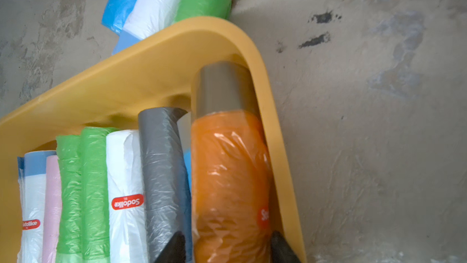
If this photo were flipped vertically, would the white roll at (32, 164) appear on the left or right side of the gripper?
left
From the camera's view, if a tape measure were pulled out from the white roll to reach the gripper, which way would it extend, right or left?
right
